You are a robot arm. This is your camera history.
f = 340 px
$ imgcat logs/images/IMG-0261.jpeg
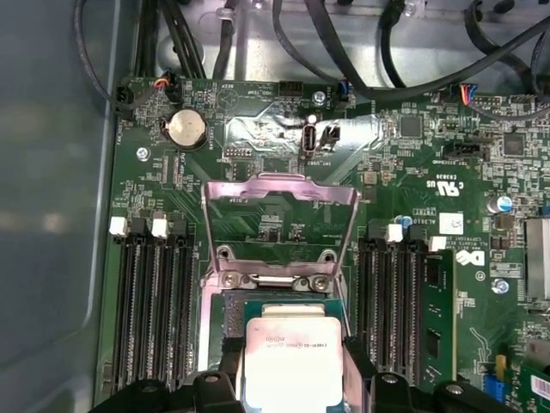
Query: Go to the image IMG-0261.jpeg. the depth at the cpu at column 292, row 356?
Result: 14.8 centimetres
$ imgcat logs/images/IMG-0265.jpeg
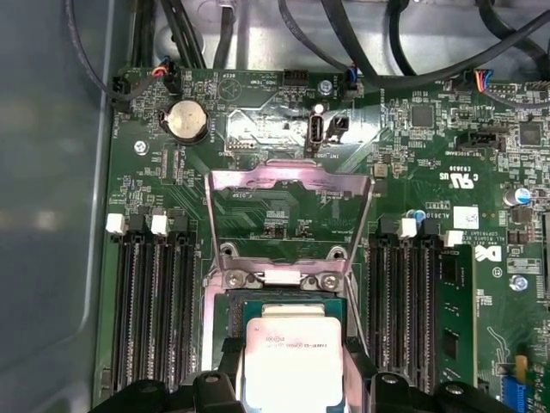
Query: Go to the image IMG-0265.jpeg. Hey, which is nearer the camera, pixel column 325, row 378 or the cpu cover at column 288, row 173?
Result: pixel column 325, row 378
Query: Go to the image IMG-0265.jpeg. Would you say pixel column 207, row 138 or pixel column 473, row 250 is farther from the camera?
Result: pixel column 207, row 138
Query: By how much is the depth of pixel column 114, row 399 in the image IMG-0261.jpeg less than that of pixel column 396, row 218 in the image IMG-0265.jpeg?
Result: 7.9 centimetres
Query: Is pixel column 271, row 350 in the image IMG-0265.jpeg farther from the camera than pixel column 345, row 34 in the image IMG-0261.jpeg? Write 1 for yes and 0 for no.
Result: 0
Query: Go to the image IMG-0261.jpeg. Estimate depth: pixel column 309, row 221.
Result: 18.3 centimetres
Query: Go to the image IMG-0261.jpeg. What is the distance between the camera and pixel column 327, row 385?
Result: 14.7 centimetres
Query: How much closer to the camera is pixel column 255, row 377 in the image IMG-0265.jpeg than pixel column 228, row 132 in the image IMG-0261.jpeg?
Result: 4.0 centimetres
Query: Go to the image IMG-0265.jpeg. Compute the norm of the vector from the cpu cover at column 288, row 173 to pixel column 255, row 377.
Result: 9.7 centimetres
